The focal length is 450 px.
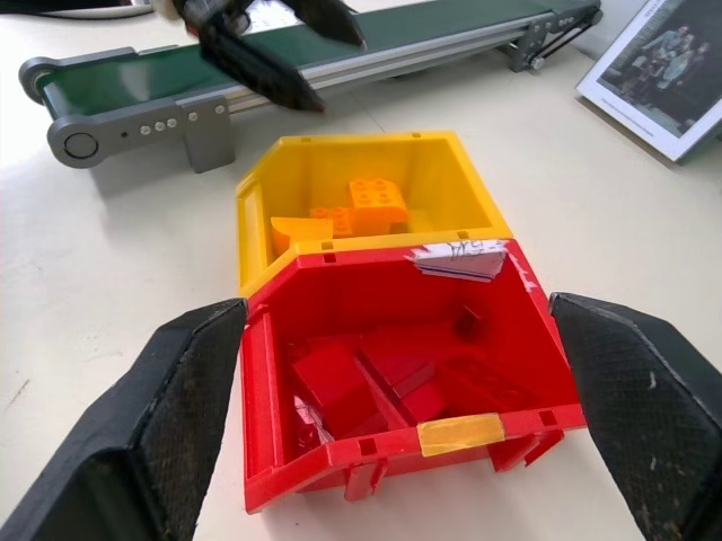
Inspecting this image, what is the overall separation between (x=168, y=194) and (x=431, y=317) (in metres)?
0.253

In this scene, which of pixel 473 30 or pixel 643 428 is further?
pixel 473 30

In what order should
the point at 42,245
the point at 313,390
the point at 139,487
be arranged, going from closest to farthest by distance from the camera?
1. the point at 139,487
2. the point at 313,390
3. the point at 42,245

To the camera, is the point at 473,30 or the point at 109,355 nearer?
the point at 109,355

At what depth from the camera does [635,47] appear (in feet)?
1.736

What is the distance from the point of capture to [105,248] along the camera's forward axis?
0.346 m

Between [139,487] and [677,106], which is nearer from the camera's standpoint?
[139,487]

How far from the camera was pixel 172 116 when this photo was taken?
365 mm

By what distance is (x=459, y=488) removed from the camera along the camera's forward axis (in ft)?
0.852

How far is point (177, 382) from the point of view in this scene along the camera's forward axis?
6.7cm

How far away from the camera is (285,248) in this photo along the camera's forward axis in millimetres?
327

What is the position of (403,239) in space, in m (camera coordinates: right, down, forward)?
(0.029, -0.018, 0.274)

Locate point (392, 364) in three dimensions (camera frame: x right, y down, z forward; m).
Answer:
(0.023, 0.062, 0.287)

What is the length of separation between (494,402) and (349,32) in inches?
10.32

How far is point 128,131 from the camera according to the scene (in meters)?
0.352

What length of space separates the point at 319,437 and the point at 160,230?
0.719ft

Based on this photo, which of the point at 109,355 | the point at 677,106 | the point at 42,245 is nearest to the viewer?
the point at 109,355

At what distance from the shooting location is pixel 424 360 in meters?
0.287

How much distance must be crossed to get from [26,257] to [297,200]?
0.693 ft

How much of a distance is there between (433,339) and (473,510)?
0.351 feet

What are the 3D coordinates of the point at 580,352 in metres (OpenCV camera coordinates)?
(0.046, 0.017, 0.091)

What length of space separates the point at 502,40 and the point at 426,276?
43.9 centimetres

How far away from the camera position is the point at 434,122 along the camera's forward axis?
1.676 feet
